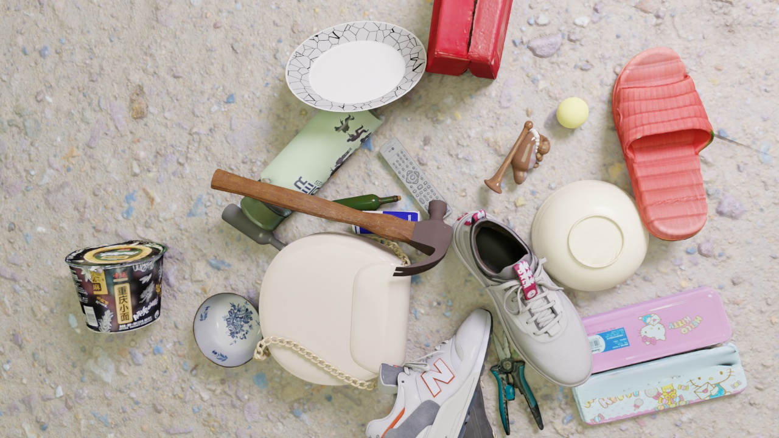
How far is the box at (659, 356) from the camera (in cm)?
73.7
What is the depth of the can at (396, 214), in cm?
78.9
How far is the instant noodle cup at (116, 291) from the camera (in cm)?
84.9
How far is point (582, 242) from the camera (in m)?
0.681
